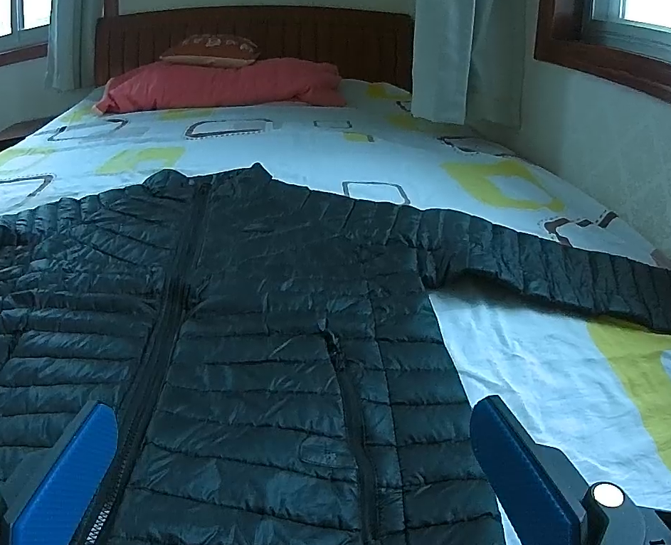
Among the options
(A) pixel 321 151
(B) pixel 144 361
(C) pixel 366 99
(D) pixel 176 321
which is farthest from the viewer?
(C) pixel 366 99

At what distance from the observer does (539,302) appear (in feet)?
1.562

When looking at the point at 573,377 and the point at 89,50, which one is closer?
the point at 573,377

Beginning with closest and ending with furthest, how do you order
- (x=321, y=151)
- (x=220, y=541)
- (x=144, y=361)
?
(x=220, y=541)
(x=144, y=361)
(x=321, y=151)

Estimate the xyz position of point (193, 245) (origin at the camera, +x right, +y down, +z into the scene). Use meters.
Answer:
(-0.171, -0.033, 0.517)

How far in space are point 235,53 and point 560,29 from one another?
1.110m

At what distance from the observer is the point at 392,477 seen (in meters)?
0.280

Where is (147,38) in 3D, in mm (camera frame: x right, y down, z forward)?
(-812, -1058, 1640)

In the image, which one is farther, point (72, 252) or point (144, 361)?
point (72, 252)

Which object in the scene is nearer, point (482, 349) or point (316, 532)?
point (316, 532)

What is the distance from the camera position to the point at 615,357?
40.2 centimetres

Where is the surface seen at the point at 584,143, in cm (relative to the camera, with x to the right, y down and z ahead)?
(55.2, -28.2, 82.7)

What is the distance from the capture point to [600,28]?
0.787m

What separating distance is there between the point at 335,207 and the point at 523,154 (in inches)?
27.24

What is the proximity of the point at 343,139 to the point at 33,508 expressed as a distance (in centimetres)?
103.6

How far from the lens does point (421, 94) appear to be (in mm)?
1018

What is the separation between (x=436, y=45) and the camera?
932mm

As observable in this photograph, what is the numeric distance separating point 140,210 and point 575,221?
2.362ft

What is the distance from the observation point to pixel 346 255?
20.75 inches

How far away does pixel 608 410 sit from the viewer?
13.46 inches

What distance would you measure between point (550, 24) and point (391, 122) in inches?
22.37

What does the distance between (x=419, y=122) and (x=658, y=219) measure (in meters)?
0.823

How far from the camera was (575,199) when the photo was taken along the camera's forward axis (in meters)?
0.787
